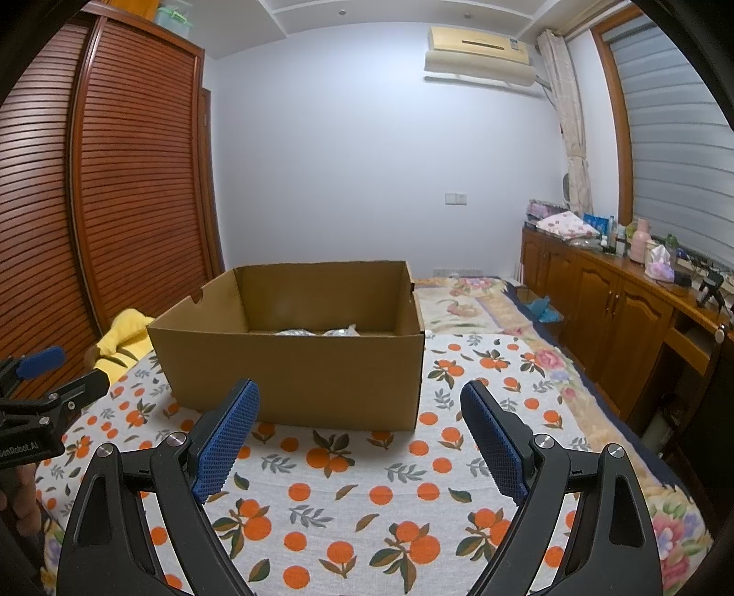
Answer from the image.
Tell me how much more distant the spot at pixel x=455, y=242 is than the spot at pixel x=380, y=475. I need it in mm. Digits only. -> 1846
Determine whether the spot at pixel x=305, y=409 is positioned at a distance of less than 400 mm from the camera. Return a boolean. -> true
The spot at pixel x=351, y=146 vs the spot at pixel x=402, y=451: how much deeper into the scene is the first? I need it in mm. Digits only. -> 1592
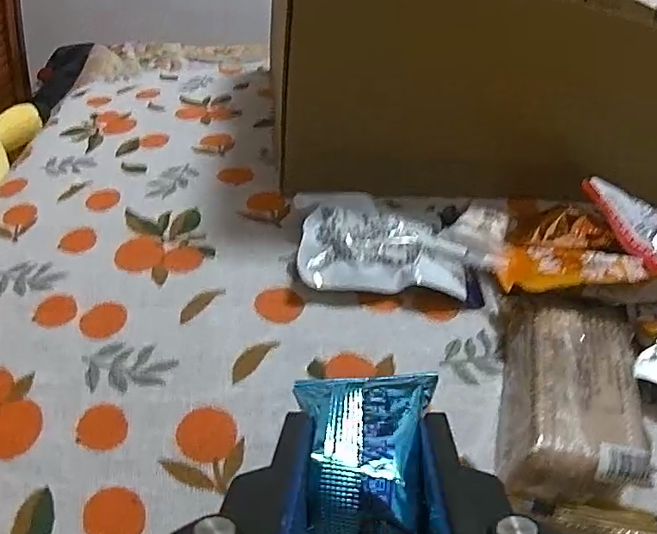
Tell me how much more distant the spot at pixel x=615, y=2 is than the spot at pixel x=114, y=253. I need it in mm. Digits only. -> 157
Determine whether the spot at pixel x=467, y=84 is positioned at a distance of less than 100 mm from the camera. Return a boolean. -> false
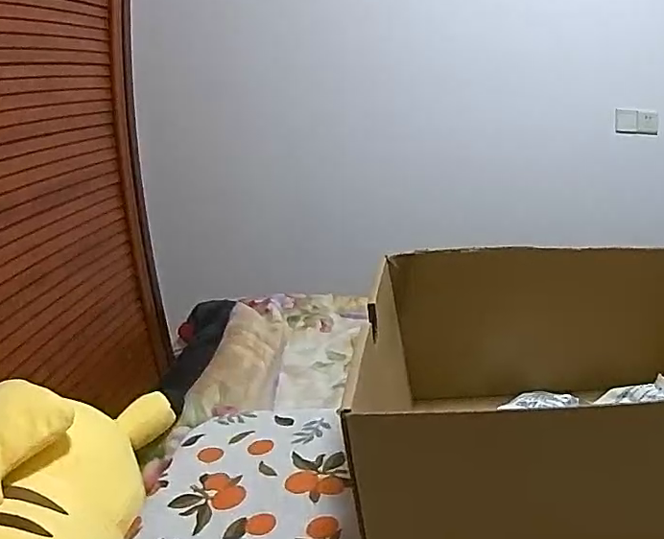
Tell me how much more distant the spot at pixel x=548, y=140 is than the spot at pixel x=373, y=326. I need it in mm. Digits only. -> 1663
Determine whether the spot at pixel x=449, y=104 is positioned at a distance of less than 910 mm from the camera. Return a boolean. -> false
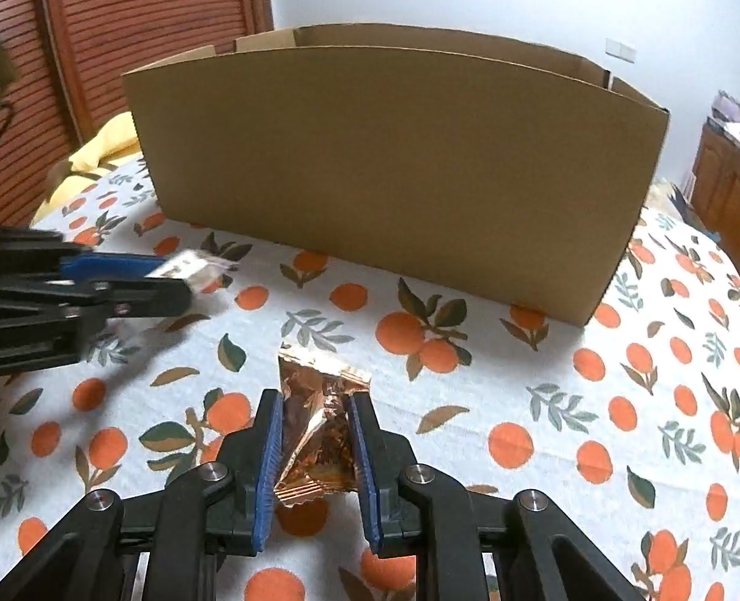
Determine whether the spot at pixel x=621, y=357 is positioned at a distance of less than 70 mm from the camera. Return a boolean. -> false
